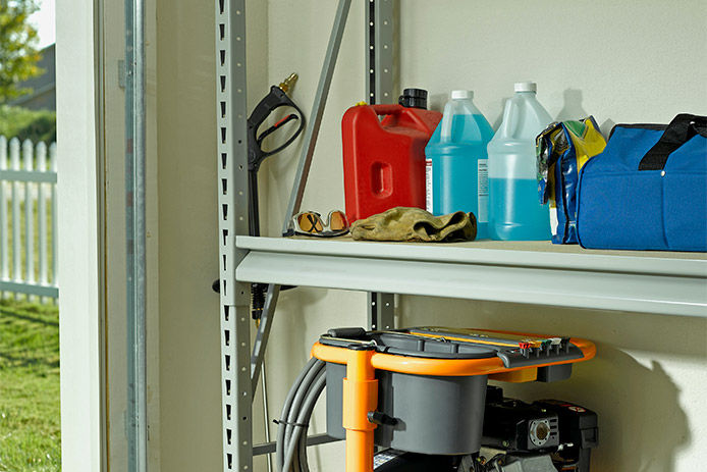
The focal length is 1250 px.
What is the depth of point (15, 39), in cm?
259.4
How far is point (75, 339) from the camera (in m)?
2.641
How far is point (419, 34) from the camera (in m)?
2.641
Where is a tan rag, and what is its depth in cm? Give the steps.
Location: (416, 226)
Edges: (351, 226), (476, 226)
Size in the image = 476 − 351 = 125 px
Real size ≈ 22.4 cm
Distance = focal length × real size ÷ size in the image = 1250 × 22.4 ÷ 125 = 224.0 cm
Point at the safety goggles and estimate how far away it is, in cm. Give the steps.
Location: (318, 224)
Edges: (288, 226), (347, 223)
Size in the image = √((347 − 288)² + (226 − 223)²) = 59 px
Real size ≈ 11.6 cm
Distance = focal length × real size ÷ size in the image = 1250 × 11.6 ÷ 59 = 245.8 cm
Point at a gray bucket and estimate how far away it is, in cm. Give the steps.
Location: (418, 410)
Edges: (328, 400), (483, 418)
Size in the image = √((483 − 328)² + (418 − 400)²) = 156 px
Real size ≈ 26.7 cm
Distance = focal length × real size ÷ size in the image = 1250 × 26.7 ÷ 156 = 213.9 cm
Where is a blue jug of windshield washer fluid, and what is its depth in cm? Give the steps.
Location: (519, 169)
Edges: (514, 239), (523, 82)
Size in the image = √((523 − 514)² + (239 − 82)²) = 157 px
Real size ≈ 29.3 cm
Distance = focal length × real size ÷ size in the image = 1250 × 29.3 ÷ 157 = 233.3 cm
